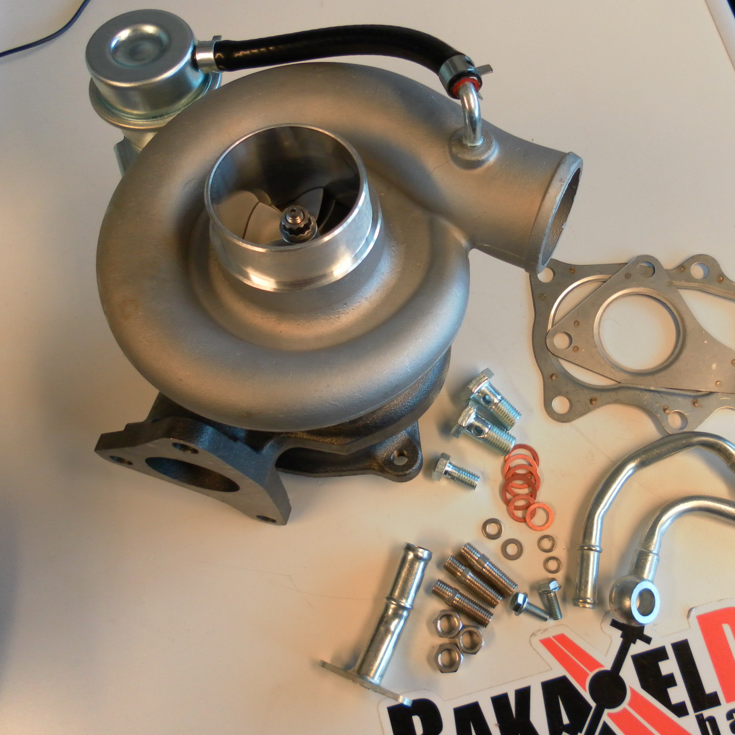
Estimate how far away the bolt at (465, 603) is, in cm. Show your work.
Edge pixels: (434, 585), (489, 621)
Real size ≈ 3.6 cm
Size in the image = √((489 - 434)² + (621 - 585)²) = 66 px
Focal length ≈ 790 px
Depth = focal length · real size / size in the image = 790 · 3.6 / 66 = 43.1 cm
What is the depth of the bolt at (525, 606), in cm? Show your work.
Edge pixels: (514, 593), (547, 621)
Real size ≈ 2.3 cm
Size in the image = √((547 - 514)² + (621 - 593)²) = 43 px
Depth = focal length · real size / size in the image = 790 · 2.3 / 43 = 42.3 cm
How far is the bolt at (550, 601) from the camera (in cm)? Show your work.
Edge pixels: (545, 580), (559, 619)
Real size ≈ 2.3 cm
Size in the image = √((559 - 545)² + (619 - 580)²) = 41 px
Depth = focal length · real size / size in the image = 790 · 2.3 / 41 = 44.3 cm
